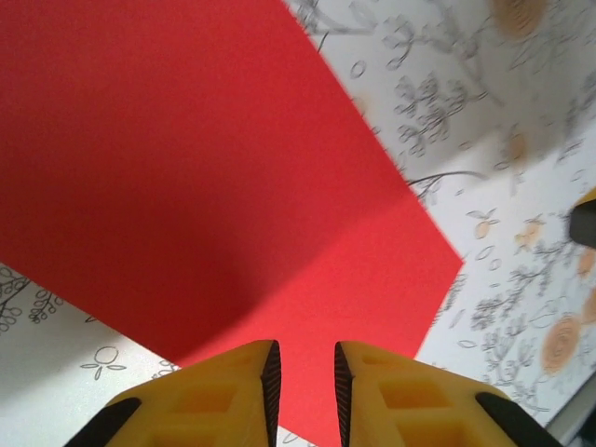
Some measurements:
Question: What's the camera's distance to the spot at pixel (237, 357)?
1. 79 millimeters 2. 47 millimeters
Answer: 1.

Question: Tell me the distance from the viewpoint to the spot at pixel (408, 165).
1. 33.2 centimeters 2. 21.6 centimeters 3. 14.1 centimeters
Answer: 3.

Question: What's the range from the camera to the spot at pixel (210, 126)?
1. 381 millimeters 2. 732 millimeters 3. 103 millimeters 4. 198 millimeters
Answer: 3.

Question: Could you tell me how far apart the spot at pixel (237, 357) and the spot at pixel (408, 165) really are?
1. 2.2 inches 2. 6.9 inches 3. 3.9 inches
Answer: 3.

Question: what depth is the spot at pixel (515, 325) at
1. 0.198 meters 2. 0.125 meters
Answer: 1.

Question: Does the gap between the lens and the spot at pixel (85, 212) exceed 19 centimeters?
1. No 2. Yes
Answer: 1.

